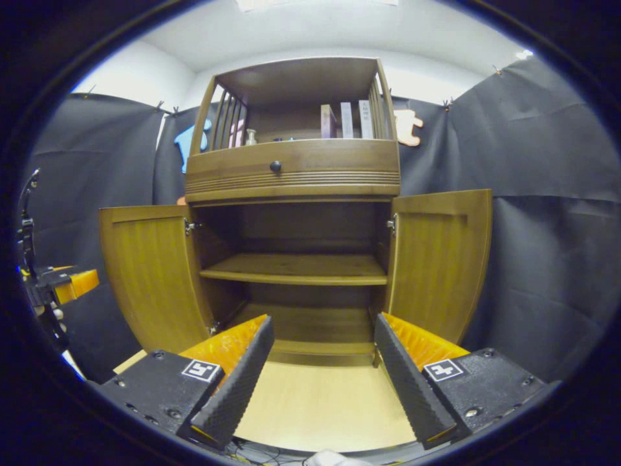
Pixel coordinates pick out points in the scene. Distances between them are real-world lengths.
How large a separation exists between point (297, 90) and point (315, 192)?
0.65 m

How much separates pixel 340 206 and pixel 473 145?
2.894ft

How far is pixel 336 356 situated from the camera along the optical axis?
0.64 metres

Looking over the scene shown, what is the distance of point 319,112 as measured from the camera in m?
0.83

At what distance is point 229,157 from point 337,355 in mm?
759

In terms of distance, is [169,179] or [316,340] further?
[169,179]

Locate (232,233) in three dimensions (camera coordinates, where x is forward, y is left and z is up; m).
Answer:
(0.821, 0.326, -0.003)

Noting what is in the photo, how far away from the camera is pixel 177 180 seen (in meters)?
0.92

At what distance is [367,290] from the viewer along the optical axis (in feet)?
3.05

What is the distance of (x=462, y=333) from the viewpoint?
0.20m

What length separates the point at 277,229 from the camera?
2.954 ft

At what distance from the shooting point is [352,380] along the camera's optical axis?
499 mm

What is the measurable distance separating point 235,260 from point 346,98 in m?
0.92

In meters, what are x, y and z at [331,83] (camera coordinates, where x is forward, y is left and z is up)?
(0.639, -0.072, 0.706)

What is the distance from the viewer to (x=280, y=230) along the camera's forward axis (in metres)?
0.90

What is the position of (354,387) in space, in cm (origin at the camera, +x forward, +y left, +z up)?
(46.6, -12.9, -55.0)

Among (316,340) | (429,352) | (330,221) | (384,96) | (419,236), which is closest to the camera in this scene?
(429,352)

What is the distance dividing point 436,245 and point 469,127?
3.595ft

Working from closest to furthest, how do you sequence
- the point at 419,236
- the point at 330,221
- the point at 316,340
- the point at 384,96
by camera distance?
the point at 419,236 → the point at 384,96 → the point at 316,340 → the point at 330,221

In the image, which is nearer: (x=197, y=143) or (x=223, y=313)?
(x=197, y=143)

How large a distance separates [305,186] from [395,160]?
24.1 cm

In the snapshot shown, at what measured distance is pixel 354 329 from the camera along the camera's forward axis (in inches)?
28.40

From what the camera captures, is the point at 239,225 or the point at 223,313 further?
the point at 239,225
